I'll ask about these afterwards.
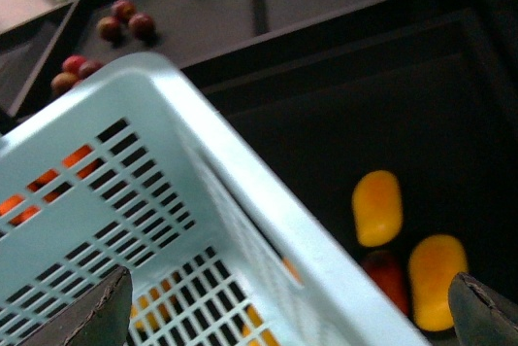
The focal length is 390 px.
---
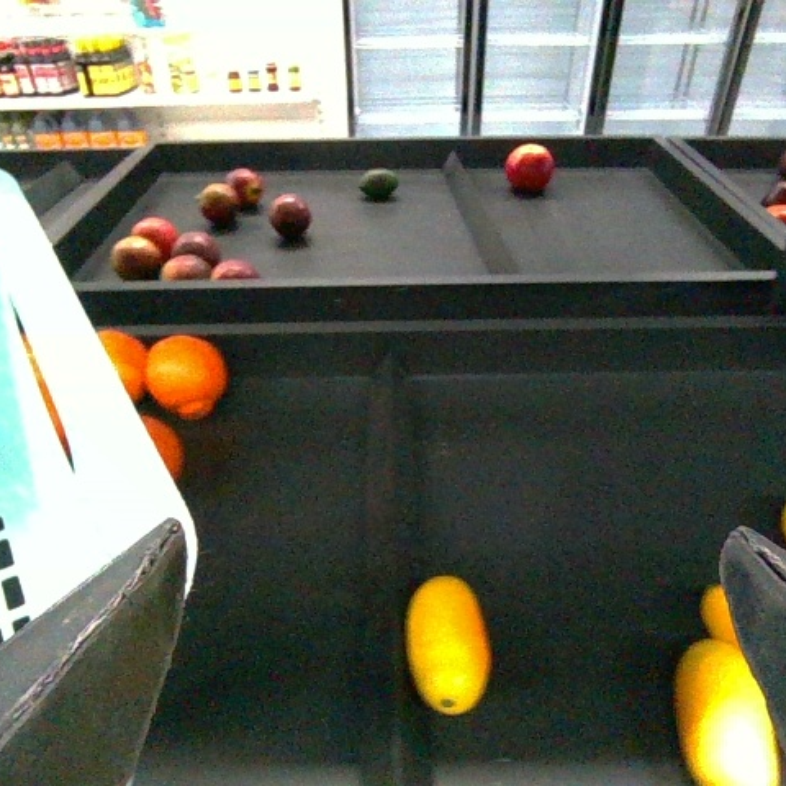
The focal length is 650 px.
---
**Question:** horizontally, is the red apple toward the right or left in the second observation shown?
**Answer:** right

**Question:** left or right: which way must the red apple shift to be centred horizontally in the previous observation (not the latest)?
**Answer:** right

